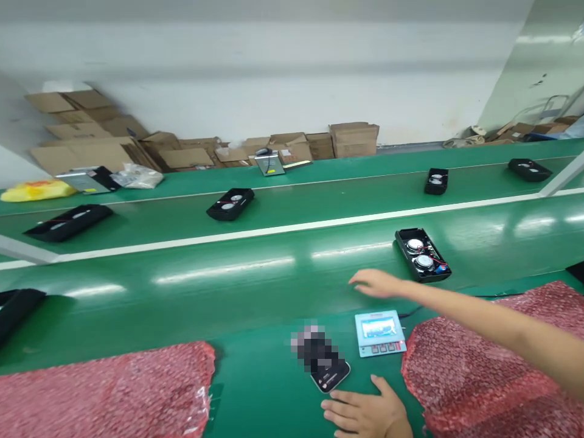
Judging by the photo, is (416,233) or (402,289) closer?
(402,289)

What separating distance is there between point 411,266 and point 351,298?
22.0 centimetres

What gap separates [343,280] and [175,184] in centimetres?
135.7

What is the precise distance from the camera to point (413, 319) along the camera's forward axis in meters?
0.408

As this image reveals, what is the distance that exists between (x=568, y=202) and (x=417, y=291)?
3.790ft

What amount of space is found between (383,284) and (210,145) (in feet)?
12.105

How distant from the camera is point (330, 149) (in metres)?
2.962

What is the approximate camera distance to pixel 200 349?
0.541 m

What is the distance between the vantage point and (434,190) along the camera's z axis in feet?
2.502

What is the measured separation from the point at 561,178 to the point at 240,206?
1.433 m

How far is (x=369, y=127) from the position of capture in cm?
246.8

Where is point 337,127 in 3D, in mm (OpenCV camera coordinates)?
(593, -1619, 2508)

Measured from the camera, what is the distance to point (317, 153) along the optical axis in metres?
3.164

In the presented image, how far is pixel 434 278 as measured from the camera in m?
0.461

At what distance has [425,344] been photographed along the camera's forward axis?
37.1 cm

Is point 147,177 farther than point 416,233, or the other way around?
point 147,177

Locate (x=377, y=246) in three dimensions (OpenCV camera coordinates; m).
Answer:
(0.306, 0.134, 0.650)

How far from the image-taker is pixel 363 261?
2.025ft

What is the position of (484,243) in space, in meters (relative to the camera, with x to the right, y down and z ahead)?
(0.676, 0.122, 0.516)

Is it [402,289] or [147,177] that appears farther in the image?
[147,177]

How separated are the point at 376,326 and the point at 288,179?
1.081m
